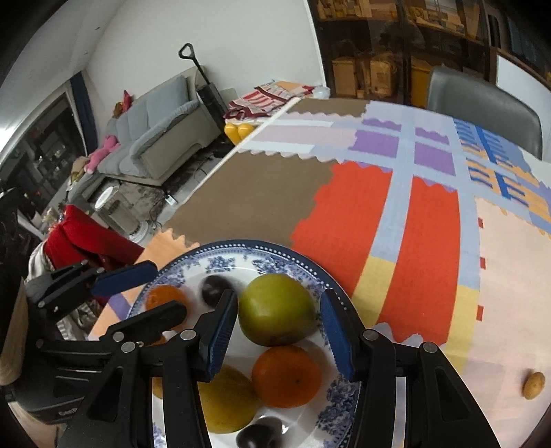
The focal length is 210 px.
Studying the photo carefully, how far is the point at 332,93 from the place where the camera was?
3.037ft

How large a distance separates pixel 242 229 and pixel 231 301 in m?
0.12

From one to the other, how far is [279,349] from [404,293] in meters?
0.10

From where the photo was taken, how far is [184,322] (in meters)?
0.16

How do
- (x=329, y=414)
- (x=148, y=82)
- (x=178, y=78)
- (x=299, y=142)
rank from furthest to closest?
1. (x=148, y=82)
2. (x=178, y=78)
3. (x=299, y=142)
4. (x=329, y=414)

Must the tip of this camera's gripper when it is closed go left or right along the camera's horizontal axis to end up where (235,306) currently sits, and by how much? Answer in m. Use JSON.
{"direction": "left", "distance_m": 0.025}

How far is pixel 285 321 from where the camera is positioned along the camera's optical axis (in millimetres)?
109

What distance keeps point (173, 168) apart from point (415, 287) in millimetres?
1870

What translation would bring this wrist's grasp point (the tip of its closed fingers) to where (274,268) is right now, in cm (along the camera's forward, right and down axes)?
(3.8, -0.5, -1.2)

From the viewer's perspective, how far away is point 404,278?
14.4cm

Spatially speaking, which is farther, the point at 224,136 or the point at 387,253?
the point at 224,136

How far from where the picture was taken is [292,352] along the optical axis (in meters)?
0.11

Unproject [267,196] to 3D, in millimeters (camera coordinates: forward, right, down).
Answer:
(236, -13, -46)

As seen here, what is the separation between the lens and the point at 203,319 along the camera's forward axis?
0.284ft

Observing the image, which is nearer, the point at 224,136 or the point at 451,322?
the point at 451,322

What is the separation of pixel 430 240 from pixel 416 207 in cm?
3.9

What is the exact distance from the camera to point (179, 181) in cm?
173.8

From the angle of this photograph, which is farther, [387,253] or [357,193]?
[357,193]

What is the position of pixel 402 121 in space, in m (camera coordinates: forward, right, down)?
(0.283, 0.215, -0.203)

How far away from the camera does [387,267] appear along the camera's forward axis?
0.15 meters

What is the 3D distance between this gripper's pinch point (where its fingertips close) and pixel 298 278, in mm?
30

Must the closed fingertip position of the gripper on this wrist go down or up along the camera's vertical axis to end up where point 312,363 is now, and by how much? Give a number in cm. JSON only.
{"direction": "down", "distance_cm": 3.6}

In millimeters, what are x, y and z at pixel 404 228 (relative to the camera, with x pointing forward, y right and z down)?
(170, 114, -9)

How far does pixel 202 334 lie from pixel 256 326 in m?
0.04

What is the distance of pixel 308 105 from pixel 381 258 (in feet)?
1.24

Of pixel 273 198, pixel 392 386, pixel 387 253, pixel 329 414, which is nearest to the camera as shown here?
pixel 392 386

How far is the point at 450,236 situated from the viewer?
0.15 m
